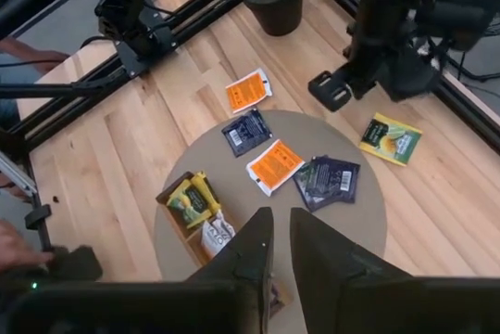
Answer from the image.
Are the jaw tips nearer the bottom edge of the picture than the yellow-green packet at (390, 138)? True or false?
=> true
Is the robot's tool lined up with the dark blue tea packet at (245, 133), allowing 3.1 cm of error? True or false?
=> false
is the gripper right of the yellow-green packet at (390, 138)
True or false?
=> false
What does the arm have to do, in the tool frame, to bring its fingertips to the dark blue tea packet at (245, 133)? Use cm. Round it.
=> left: 3 cm, down: 7 cm, forward: 42 cm
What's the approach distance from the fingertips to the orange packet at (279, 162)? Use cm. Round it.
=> approximately 37 cm
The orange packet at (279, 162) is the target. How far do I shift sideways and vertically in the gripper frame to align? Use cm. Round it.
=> right: 3 cm, down: 11 cm
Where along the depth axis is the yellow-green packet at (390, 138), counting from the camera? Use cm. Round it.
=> approximately 46 cm
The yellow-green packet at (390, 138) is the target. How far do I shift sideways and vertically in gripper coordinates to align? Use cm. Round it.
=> right: 20 cm, down: 6 cm
